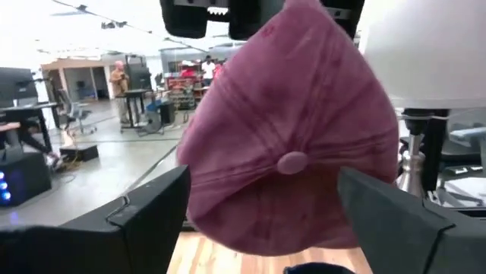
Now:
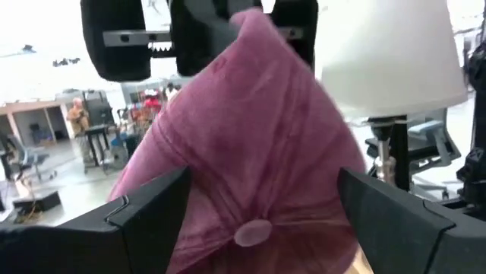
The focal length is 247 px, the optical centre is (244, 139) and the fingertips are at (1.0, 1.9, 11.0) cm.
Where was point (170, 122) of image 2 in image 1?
[230, 76]
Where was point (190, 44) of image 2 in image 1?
[242, 11]
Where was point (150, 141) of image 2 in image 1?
[215, 92]
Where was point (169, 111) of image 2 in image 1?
[229, 67]
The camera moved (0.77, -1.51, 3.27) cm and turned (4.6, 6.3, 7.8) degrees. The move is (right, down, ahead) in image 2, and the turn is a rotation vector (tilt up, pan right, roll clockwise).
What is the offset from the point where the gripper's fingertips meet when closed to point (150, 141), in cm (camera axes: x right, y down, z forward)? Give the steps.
Same point in image 1: (215, 92)
Lens distortion: small
With the camera's turn undone = (215, 92) rotated by (-4.6, -6.3, -7.8) degrees = (183, 118)
Parallax in x = 183 − 150 = 33 px
Pixels from centre = 183 − 244 = -61 px
Depth = (focal length × move right − pixels from centre × move ahead) ÷ parallax = (247 × 0.77 − (-61) × 3.27) ÷ 33 = (190.19 − (-199.47)) ÷ 33 = 389.66 ÷ 33 = 11.8 cm
Right of the camera = (x − centre x) × depth ÷ focal length = (150 − 244) × 11.8 ÷ 247 = -4.5 cm
Down from the camera = (y − centre y) × depth ÷ focal length = (141 − 139) × 11.8 ÷ 247 = 0.1 cm
From the fingertips = (right, down, depth) − fingertips = (-4.5, 0.1, 11.8) − (1.0, 1.9, 11.0) = (-5.5, -1.8, 0.8) cm
Between the fingers? no
